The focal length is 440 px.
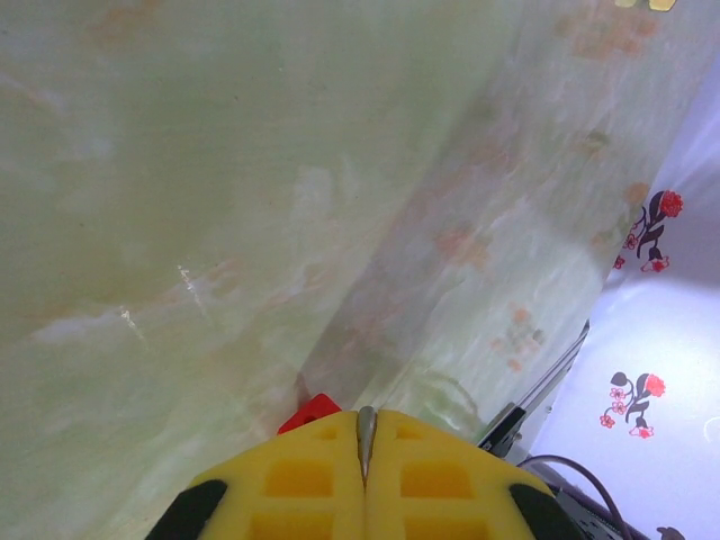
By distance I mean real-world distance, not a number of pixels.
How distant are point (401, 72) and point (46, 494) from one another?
130 mm

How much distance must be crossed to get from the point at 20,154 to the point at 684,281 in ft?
2.150

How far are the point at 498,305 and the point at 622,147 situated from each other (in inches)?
6.60

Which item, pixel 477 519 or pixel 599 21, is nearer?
pixel 477 519

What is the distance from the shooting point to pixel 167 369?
10.3 cm

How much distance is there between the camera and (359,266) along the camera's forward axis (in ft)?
0.468

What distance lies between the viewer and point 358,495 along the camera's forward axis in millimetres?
61

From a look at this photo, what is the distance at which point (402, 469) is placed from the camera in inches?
2.74

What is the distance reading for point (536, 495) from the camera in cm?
6.1

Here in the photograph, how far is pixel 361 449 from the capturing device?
0.074 meters

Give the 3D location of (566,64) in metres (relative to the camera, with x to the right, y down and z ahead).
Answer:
(0.090, -0.089, 0.191)

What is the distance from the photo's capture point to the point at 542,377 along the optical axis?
1.700ft

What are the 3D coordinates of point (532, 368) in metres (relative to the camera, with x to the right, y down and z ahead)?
(0.175, 0.100, 0.446)

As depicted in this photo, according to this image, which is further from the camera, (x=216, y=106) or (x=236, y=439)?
(x=236, y=439)

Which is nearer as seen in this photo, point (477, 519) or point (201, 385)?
point (477, 519)

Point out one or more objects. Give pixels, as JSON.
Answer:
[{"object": "padlock", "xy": [311, 412]}]

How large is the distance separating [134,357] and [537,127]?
0.183 meters

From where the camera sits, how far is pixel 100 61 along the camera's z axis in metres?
0.068
